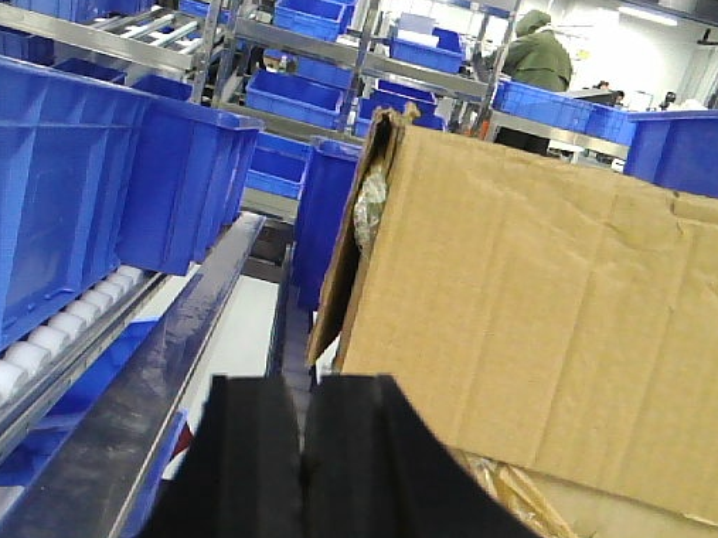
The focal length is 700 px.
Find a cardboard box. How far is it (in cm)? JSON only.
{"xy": [543, 330], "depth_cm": 35.0}
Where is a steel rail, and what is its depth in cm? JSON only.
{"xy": [146, 401], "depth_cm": 35.2}
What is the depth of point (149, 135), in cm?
63.8
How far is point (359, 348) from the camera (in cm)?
36.1
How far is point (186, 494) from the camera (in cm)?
8.3
